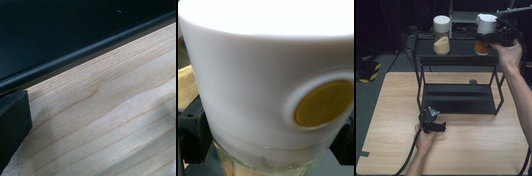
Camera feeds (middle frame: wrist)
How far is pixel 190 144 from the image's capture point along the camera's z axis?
7.2 centimetres

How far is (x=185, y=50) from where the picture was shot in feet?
0.524

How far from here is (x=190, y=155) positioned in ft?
0.240

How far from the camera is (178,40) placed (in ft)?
0.484

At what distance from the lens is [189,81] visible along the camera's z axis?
17.6cm

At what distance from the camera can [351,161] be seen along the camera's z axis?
0.080 metres

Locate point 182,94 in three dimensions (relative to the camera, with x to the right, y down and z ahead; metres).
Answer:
(-0.097, 0.007, 0.178)

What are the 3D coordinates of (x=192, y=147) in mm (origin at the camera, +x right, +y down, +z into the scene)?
(-35, 28, 72)

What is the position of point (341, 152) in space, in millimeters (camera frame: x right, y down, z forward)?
(36, 31, 79)

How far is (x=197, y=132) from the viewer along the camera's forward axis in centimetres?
7.1

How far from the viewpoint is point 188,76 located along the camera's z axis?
17.2 cm

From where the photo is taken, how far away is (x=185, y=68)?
0.548 ft
